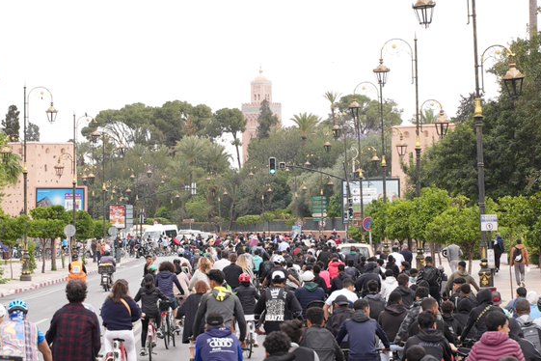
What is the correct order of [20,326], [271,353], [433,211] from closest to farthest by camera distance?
[271,353] < [20,326] < [433,211]

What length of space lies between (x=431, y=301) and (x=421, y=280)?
11452 mm

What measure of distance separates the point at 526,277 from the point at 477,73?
2374 centimetres

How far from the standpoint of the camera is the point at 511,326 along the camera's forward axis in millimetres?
12844

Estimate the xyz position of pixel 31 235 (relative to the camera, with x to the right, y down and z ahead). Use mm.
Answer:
(-13643, 3109, 65919)

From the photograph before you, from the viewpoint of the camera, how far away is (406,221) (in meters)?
54.8

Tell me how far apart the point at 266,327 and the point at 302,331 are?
4.72m

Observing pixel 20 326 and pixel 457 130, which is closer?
pixel 20 326

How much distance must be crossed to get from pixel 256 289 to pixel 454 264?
18077mm

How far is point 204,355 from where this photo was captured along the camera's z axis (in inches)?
425

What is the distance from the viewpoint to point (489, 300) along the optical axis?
1585cm

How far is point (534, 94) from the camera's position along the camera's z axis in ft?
170

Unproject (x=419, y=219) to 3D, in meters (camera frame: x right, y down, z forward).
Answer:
(6.50, 1.72, 51.00)

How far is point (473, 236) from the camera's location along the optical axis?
4260 centimetres

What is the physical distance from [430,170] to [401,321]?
56.2 meters

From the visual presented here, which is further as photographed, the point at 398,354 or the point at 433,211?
the point at 433,211

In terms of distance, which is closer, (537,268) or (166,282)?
(166,282)

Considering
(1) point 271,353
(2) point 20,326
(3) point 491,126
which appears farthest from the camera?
(3) point 491,126

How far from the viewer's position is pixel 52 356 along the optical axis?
11991 millimetres

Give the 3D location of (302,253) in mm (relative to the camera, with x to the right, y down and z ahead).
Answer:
(973, 2230, 35516)

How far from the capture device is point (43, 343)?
11.6 meters

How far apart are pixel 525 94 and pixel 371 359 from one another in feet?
137

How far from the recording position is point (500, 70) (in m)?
56.1
